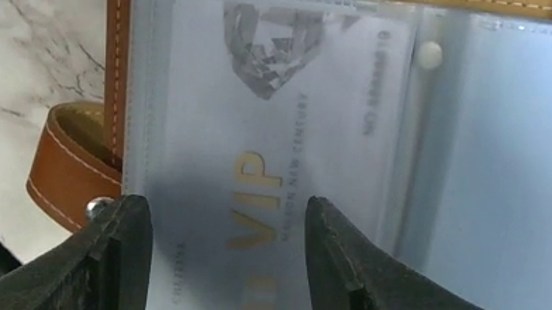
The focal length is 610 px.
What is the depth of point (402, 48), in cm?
13.8
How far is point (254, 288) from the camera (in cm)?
15.9
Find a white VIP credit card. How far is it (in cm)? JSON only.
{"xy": [271, 66], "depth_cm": 14.3}
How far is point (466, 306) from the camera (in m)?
0.081
